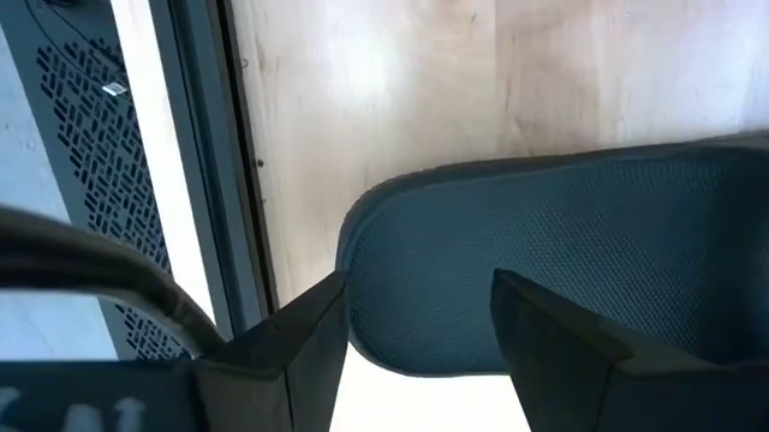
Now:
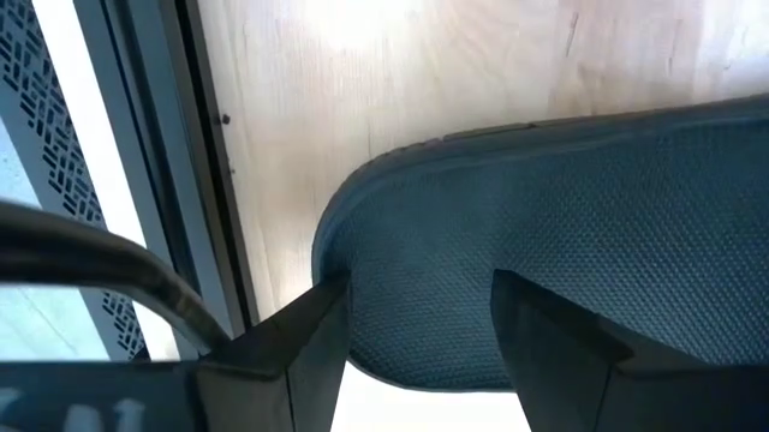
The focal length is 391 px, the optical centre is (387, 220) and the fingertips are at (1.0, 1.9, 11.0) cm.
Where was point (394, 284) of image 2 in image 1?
[398, 283]
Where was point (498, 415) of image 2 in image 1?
[491, 400]
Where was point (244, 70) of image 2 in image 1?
[274, 129]
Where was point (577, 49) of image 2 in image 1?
[513, 108]
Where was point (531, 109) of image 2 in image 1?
[484, 150]
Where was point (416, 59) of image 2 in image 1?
[396, 118]
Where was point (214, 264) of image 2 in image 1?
[251, 273]
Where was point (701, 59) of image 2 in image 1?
[601, 115]
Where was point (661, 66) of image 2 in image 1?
[574, 119]
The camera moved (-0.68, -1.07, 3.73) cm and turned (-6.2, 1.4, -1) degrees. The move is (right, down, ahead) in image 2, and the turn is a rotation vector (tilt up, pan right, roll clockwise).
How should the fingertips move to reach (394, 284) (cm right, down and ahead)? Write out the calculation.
Match in image 1: (398, 283)
Lens distortion: small
With the camera's turn undone = (398, 283) rotated by (6.2, -1.4, 1) degrees = (388, 240)
Parallax in y = 240 − 284 = -44 px
Pixels from centre = 240 − 220 = 20 px
Depth = (focal length × move down − pixels from centre × move ahead) / parallax = (391 × (-1.07) − 20 × 3.73) / (-44) = (-418.37 − 74.6) / (-44) = -492.97 / (-44) = 11.2 cm
Right of the camera = (x − centre x) × depth / focal length = (394 − 387) × 11.2 / 391 = 0.2 cm
Down from the camera = (y − centre y) × depth / focal length = (284 − 220) × 11.2 / 391 = 1.8 cm
Offset = (right, down, depth) − fingertips = (0.2, 1.8, 11.2) − (1.0, 1.9, 11.0) = (-0.8, -0.1, 0.2) cm
Between the fingers? yes
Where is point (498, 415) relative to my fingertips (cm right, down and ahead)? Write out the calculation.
Match in image 1: (491, 400)
Lens distortion: small
With the camera's turn undone = (491, 400) rotated by (6.2, -1.4, 1) degrees = (474, 352)
Parallax in y = 352 − 415 = -63 px
Pixels from centre = 352 − 220 = 132 px
Depth = (focal length × move down − pixels from centre × move ahead) / parallax = (391 × (-1.07) − 132 × 3.73) / (-63) = (-418.37 − 492.36) / (-63) = -910.73 / (-63) = 14.5 cm
Right of the camera = (x − centre x) × depth / focal length = (498 − 387) × 14.5 / 391 = 4.1 cm
Down from the camera = (y − centre y) × depth / focal length = (415 − 220) × 14.5 / 391 = 7.2 cm
Offset = (right, down, depth) − fingertips = (4.1, 7.2, 14.5) − (1.0, 1.9, 11.0) = (3.1, 5.3, 3.5) cm
Between the fingers? no
